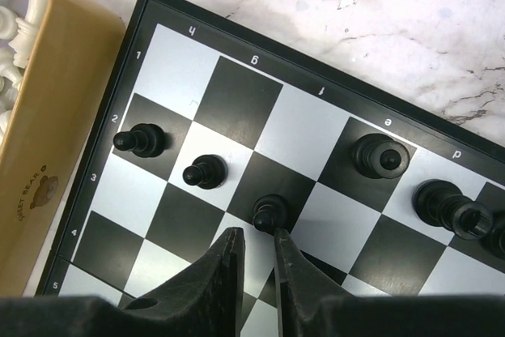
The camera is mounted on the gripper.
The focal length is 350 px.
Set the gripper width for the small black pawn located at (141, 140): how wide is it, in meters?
0.015 m.
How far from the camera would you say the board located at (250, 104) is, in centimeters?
15.7 cm.
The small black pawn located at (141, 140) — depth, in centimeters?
15.6 cm.
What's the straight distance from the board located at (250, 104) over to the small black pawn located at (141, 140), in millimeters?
51 mm.
